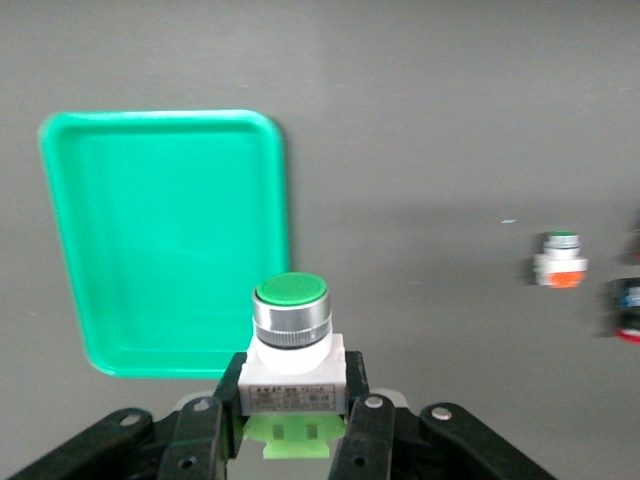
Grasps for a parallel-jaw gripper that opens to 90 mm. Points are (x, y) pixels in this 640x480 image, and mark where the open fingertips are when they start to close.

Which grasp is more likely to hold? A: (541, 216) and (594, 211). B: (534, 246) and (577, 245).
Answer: B

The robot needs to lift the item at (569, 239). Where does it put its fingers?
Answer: [[530, 258], [577, 250]]

